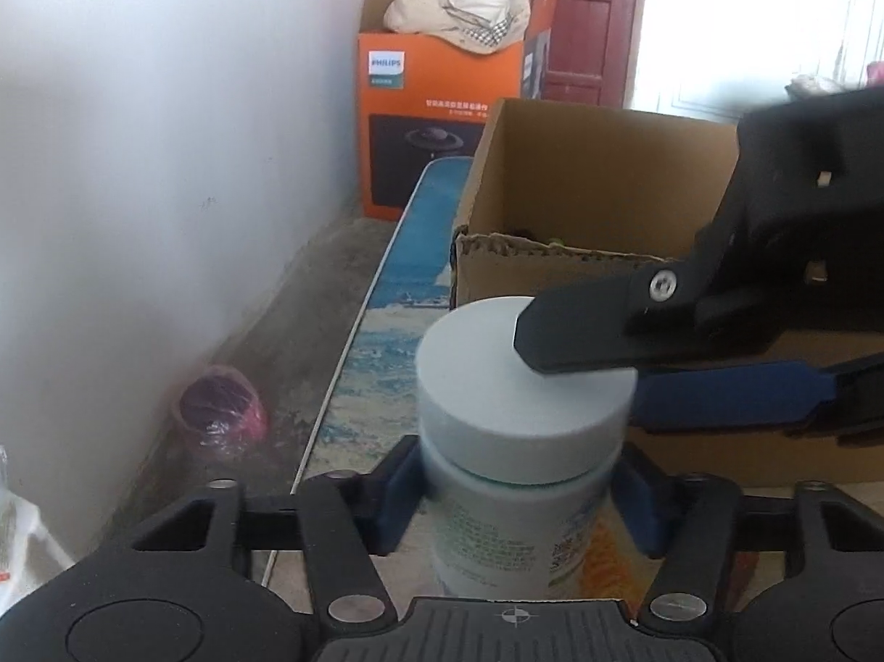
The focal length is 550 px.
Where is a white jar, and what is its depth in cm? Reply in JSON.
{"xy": [518, 446], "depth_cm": 9.9}
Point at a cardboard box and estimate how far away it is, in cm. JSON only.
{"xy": [426, 93], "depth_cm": 118.1}
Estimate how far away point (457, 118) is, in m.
1.205
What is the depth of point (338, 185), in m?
1.356
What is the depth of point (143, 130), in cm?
61.3
